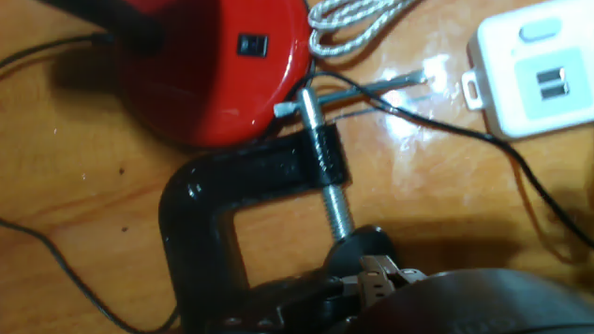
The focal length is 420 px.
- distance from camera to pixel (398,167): 0.285 meters
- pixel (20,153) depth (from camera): 0.353 meters
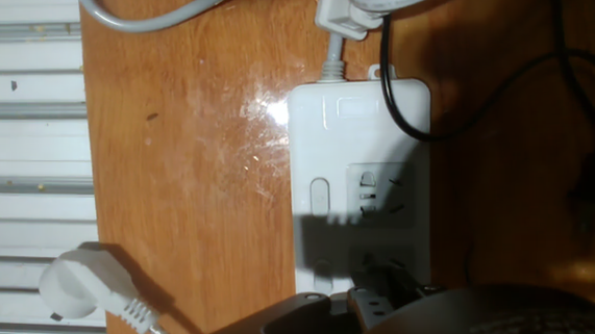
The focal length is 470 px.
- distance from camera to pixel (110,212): 0.284 meters
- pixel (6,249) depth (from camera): 0.299 meters
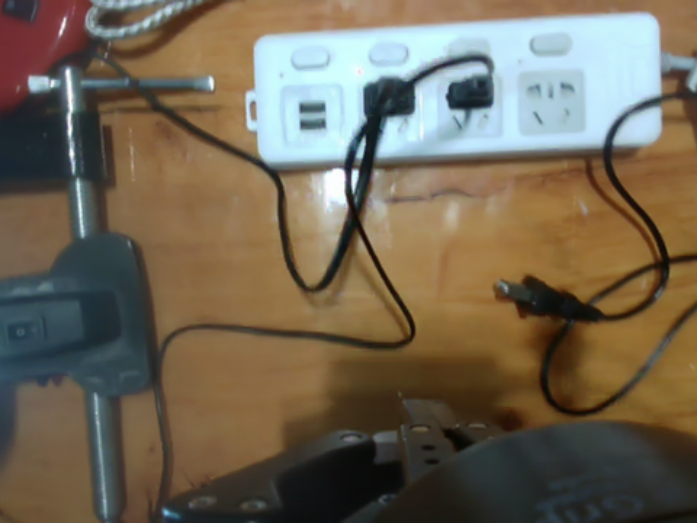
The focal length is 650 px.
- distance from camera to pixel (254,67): 0.384 meters
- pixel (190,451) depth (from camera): 0.392 meters
